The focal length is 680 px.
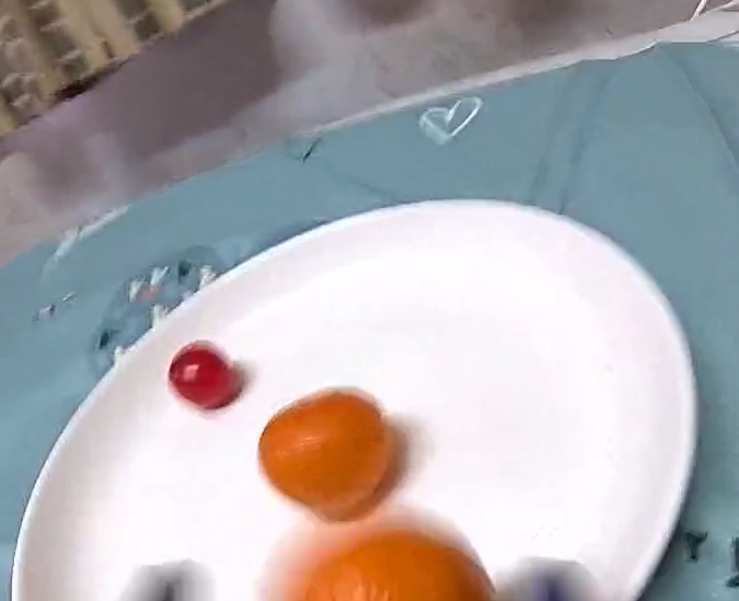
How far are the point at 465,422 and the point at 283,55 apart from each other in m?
0.832

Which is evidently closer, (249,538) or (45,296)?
(249,538)

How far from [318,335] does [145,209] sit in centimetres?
31.4

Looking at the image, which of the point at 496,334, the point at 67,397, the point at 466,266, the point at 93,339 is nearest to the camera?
the point at 496,334

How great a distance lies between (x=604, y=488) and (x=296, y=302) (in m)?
0.178

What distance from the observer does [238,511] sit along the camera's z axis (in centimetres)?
24.3

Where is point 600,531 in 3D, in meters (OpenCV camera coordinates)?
(0.063, 0.061, 0.167)

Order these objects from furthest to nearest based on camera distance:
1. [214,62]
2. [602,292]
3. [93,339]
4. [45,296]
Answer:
1. [214,62]
2. [45,296]
3. [93,339]
4. [602,292]

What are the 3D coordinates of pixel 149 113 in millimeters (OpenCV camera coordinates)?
(-342, -304, 998)

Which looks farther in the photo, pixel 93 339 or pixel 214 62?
pixel 214 62

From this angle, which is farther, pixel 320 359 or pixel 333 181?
pixel 333 181

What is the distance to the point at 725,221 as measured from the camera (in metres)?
0.254

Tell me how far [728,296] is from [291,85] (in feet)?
2.779

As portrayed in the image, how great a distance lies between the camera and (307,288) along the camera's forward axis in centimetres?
31.7

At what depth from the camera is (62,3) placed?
0.755 m

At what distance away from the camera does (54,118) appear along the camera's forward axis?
100.2 centimetres

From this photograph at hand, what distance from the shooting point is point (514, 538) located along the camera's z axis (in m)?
0.188

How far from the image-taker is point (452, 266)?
285 mm

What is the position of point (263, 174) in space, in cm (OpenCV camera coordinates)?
(-7.7, -9.4, 48.9)

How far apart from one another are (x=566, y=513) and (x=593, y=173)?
19.6 cm

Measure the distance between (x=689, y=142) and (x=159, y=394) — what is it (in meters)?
0.288

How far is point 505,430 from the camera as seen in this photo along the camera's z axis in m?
0.222

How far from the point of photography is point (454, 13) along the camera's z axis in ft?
2.929
